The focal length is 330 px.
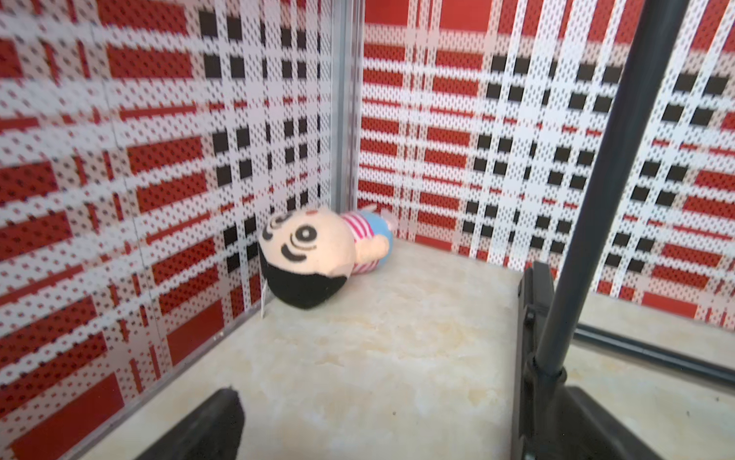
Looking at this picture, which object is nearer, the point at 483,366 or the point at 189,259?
the point at 483,366

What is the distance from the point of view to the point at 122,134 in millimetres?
269

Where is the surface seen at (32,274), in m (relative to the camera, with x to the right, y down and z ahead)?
(-0.222, 0.028, 0.242)

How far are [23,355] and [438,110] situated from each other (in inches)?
19.39

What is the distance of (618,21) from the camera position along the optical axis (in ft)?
1.200

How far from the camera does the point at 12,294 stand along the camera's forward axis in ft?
0.775

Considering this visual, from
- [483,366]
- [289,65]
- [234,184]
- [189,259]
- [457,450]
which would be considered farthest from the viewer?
[289,65]

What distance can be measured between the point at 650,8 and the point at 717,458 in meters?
0.332

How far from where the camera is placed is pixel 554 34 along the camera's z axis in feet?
1.306

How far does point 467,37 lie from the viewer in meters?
0.440

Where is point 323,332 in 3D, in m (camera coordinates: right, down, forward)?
(-0.045, 0.103, 0.366)

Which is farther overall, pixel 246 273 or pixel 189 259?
pixel 246 273

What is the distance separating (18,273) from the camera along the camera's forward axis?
236 mm

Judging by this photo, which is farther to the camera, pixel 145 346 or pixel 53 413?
pixel 145 346

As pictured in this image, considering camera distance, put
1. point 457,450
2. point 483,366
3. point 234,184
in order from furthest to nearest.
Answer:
point 234,184
point 483,366
point 457,450

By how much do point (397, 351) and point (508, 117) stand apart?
13.47 inches

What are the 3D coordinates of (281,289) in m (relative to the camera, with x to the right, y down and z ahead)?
(-0.091, 0.060, 0.369)

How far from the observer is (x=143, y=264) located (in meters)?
0.309

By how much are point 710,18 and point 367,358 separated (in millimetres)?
515

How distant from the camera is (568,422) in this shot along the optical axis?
0.083 meters

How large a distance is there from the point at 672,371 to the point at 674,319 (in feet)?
0.446

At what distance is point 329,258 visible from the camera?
357mm

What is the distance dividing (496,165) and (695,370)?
319 mm
